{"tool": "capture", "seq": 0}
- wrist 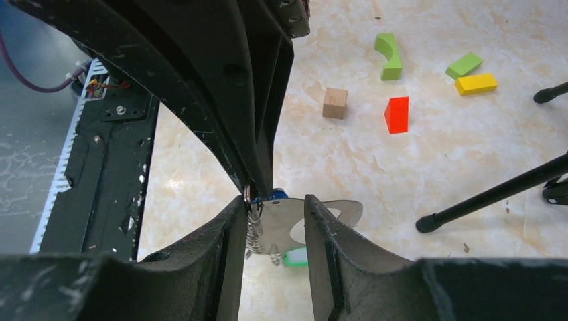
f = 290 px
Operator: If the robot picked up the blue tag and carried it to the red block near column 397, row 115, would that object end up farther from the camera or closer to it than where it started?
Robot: farther
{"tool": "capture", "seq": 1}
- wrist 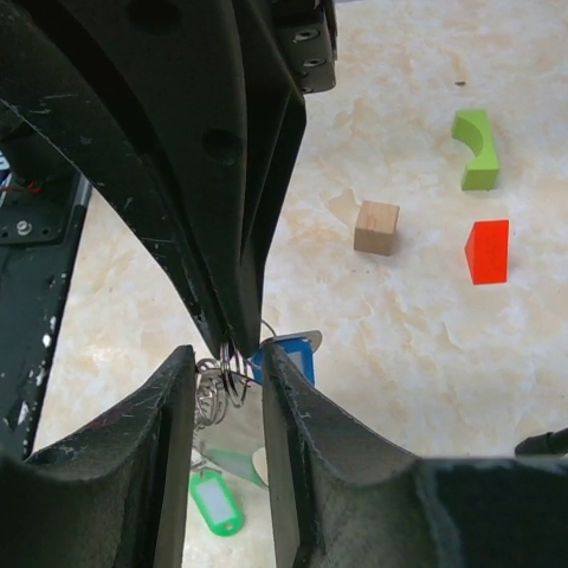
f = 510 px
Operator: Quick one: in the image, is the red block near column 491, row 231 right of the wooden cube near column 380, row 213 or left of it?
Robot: right
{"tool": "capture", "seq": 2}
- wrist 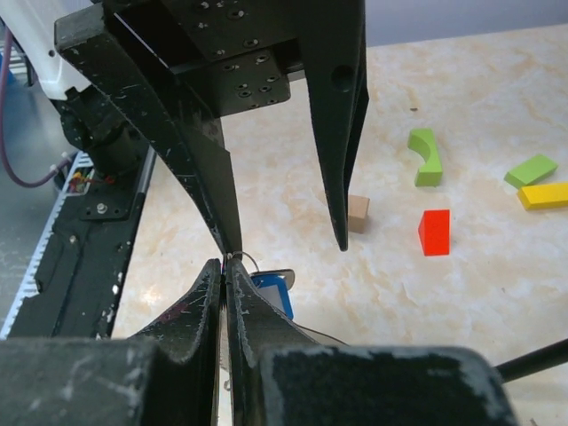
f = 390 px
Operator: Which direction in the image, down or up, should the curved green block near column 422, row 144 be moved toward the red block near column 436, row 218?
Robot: down
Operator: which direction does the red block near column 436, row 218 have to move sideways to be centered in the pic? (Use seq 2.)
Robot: left
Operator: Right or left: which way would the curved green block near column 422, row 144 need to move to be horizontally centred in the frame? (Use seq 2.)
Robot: left
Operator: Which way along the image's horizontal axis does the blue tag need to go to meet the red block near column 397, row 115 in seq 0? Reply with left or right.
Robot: right
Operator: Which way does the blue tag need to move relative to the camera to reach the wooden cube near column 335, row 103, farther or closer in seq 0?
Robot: farther
